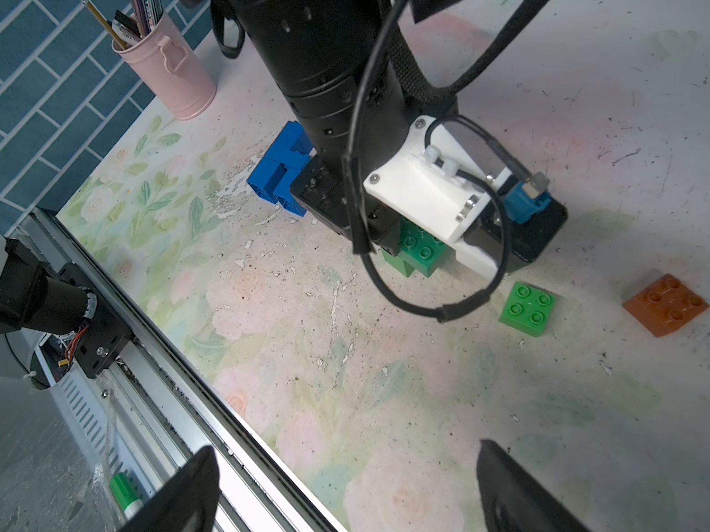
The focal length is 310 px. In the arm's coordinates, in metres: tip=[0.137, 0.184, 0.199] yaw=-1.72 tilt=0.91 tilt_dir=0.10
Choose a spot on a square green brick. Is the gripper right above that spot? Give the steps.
Square green brick: pixel (530, 304)
Where the gripper would land: (409, 434)
Gap right in the image: about 0.107 m
Gap up in the image: about 0.093 m
Image right, in the arm's axes = (cos(yaw), sin(yaw)) = (cos(-1.72), sin(-1.72)) = (-0.149, -0.989)
Image up, in the arm's axes = (-sin(yaw), cos(yaw)) = (0.989, -0.149)
Move = gap right * image right + gap up * image up = 0.107 * (-0.149, -0.989) + 0.093 * (0.989, -0.149) = (0.076, -0.120) m
Goal = tip + move = (0.137, 0.184) + (0.076, -0.120) = (0.213, 0.064) m
Distance to move = sqrt(0.076^2 + (-0.120)^2) = 0.142 m
Lined up (within 0.02 m)? 0.142 >= 0.02, so no
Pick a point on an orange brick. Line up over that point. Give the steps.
Orange brick: pixel (665, 306)
Where the gripper would land: (409, 434)
Gap right in the image: about 0.194 m
Gap up in the image: about 0.083 m
Image right, in the arm's axes = (cos(yaw), sin(yaw)) = (cos(-1.72), sin(-1.72)) = (-0.149, -0.989)
Image up, in the arm's axes = (-sin(yaw), cos(yaw)) = (0.989, -0.149)
Move = gap right * image right + gap up * image up = 0.194 * (-0.149, -0.989) + 0.083 * (0.989, -0.149) = (0.053, -0.204) m
Goal = tip + move = (0.137, 0.184) + (0.053, -0.204) = (0.190, -0.020) m
Distance to move = sqrt(0.053^2 + (-0.204)^2) = 0.211 m
Already lined up (within 0.02 m)? 0.211 >= 0.02, so no
